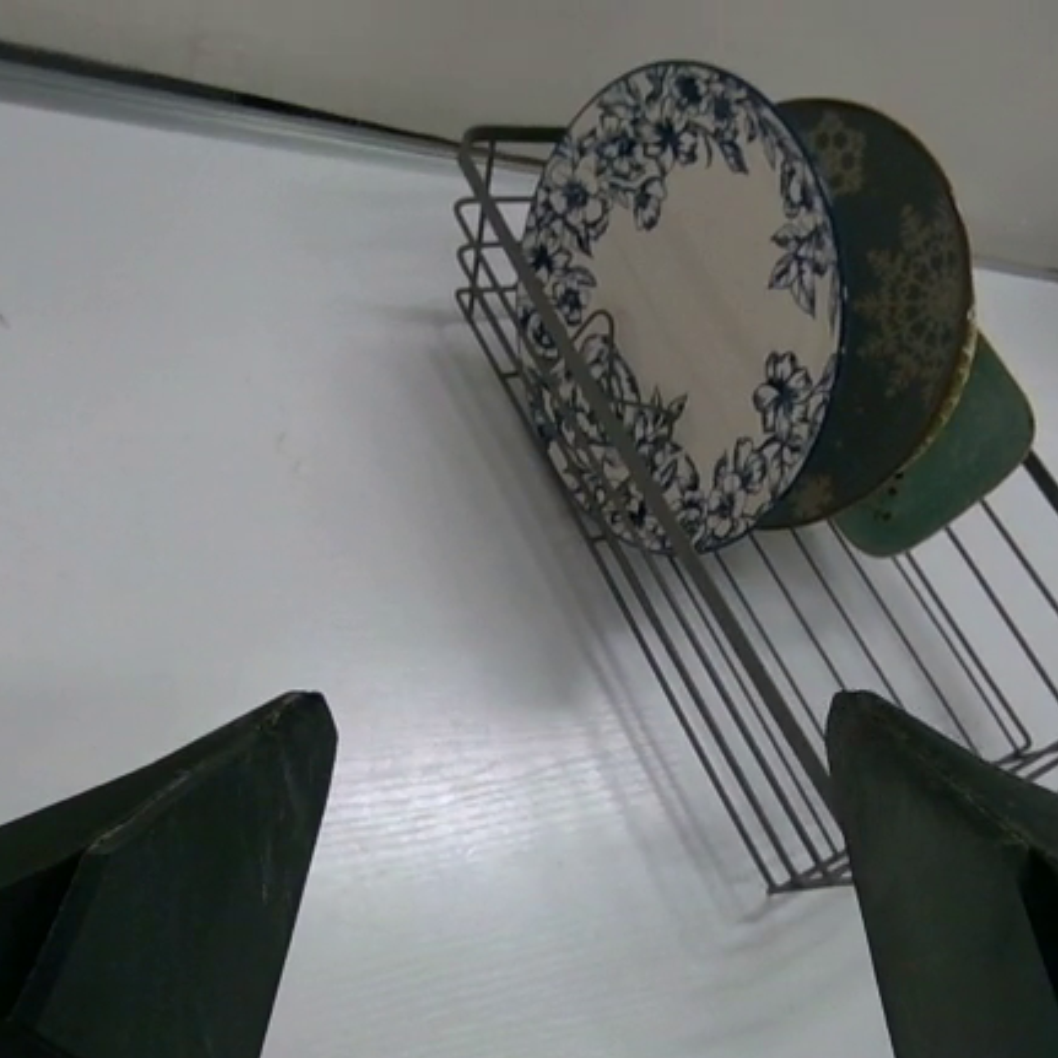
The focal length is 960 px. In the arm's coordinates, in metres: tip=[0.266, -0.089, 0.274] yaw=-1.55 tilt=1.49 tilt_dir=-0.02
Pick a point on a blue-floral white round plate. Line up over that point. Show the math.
Blue-floral white round plate: at (681, 222)
Where the gripper would land: (325, 1020)
Offset right in the image ≈ 0.078 m
Offset up in the image ≈ 0.295 m
Image right, in the arm's axes = (cos(yaw), sin(yaw)) = (cos(-1.55), sin(-1.55)) = (0.021, -1.000)
Image up, in the arm's axes = (-sin(yaw), cos(yaw)) = (1.000, 0.021)
Move = offset right * image right + offset up * image up = 0.078 * (0.021, -1.000) + 0.295 * (1.000, 0.021) = (0.297, -0.072) m
Target = tip + move = (0.266, -0.089) + (0.297, -0.072) = (0.563, -0.161) m
Length of the move = sqrt(0.297^2 + (-0.072)^2) = 0.306 m
Lined up already (within 0.02 m)? 0.306 >= 0.02, so no
